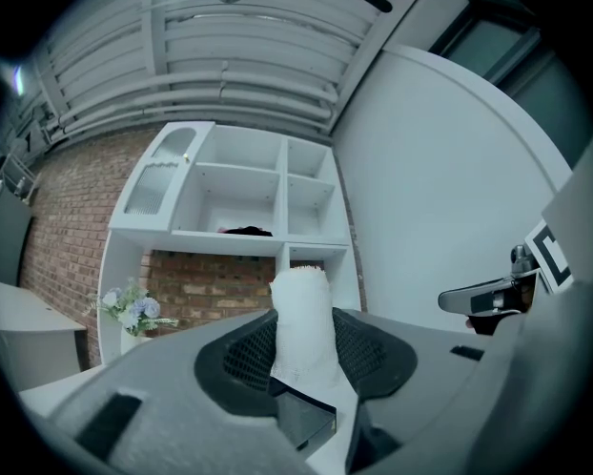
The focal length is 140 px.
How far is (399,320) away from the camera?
1.970 ft

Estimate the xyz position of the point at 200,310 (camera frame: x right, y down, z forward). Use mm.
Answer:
(-464, 353, 584)

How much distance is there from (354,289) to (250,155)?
95.0cm

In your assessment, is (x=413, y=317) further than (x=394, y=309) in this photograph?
No

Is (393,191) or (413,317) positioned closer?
(413,317)

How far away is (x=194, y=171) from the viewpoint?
0.524 m

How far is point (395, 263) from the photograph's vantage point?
2.260 feet

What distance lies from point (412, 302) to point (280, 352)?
2.560 feet

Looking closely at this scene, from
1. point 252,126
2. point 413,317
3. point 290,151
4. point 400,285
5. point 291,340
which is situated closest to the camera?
point 291,340

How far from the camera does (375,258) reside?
83.3cm

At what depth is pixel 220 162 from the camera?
84.1 centimetres

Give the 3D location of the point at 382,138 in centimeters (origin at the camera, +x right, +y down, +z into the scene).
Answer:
(57.9, -66.9, 77.3)

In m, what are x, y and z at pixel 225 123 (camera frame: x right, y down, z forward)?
(-0.679, -1.082, 1.083)

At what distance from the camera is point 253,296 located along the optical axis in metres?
0.683

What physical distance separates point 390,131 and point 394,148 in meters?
0.141

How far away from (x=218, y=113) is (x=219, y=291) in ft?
5.180

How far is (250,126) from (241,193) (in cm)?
94.8

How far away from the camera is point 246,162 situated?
2.878 ft

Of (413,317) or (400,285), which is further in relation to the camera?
(400,285)

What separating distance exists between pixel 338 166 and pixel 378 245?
880 millimetres

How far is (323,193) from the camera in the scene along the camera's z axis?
2.470ft

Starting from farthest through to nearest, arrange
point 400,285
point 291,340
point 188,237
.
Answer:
point 400,285
point 188,237
point 291,340

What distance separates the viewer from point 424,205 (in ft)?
1.774
